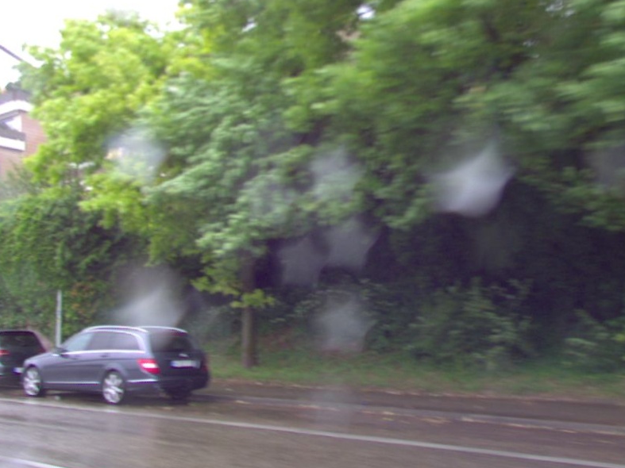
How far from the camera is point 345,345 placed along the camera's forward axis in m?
21.6

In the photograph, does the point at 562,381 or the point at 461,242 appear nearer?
the point at 562,381

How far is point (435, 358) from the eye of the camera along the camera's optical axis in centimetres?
1863

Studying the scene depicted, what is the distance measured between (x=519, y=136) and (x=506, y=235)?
8.63 meters

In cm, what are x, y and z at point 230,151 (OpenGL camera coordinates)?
(-147, 142, -1456)

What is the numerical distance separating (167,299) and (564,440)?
16608 mm

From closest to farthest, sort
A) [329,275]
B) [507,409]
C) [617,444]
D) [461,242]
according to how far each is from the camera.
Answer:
1. [617,444]
2. [507,409]
3. [461,242]
4. [329,275]

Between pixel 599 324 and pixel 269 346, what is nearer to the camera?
pixel 599 324

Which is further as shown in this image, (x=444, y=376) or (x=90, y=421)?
(x=444, y=376)

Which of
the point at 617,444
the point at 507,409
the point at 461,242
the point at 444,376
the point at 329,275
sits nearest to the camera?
the point at 617,444

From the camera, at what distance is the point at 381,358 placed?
776 inches

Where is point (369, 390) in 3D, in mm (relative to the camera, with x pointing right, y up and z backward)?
(1209, -3209, -16395)

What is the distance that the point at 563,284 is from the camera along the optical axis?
658 inches

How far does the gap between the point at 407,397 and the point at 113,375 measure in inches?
221

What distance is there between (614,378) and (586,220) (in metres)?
2.91

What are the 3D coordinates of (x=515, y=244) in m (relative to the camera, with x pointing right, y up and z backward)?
(4.26, -0.23, -16.55)

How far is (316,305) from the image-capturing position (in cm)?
2326

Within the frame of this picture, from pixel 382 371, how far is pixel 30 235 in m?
11.2

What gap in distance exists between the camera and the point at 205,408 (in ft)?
46.8

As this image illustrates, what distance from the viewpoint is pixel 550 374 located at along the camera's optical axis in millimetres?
15147

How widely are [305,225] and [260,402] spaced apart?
12.0 ft

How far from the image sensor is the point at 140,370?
1425cm

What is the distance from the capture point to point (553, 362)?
15.7 metres
